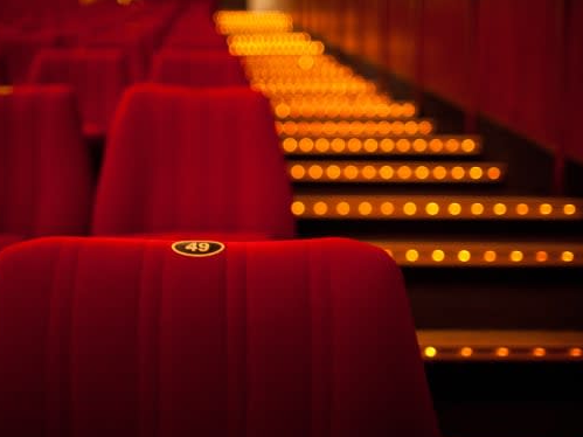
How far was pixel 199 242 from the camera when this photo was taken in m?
0.82

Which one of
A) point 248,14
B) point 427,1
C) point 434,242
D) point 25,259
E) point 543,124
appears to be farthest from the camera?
point 248,14

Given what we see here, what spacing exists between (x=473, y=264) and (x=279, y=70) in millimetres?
3027

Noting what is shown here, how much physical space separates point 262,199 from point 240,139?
139 mm

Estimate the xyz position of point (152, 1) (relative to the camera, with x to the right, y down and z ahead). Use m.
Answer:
(-1.80, -2.80, 10.90)

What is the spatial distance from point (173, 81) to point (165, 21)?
3.24 meters

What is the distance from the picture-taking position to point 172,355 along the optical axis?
30.4 inches

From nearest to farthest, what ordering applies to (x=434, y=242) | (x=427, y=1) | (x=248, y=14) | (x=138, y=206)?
(x=138, y=206)
(x=434, y=242)
(x=427, y=1)
(x=248, y=14)

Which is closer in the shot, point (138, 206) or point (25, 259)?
point (25, 259)

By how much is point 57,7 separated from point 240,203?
22.1 feet

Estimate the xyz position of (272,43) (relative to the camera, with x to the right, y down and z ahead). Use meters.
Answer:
(-0.15, -1.36, 6.55)

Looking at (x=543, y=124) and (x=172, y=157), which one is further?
(x=543, y=124)

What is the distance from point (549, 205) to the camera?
2233mm

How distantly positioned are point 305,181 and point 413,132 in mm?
750

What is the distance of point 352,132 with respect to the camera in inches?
121

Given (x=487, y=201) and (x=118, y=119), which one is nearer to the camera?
(x=118, y=119)

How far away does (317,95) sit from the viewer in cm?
403

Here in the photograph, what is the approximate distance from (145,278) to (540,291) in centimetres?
140

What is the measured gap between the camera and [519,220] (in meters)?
2.26

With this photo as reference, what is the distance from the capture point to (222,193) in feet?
5.64

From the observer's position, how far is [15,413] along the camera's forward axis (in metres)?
0.76

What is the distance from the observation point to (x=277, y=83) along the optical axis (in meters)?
4.25

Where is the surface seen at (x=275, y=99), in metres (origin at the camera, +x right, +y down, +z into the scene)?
(-0.07, -0.53, 3.76)
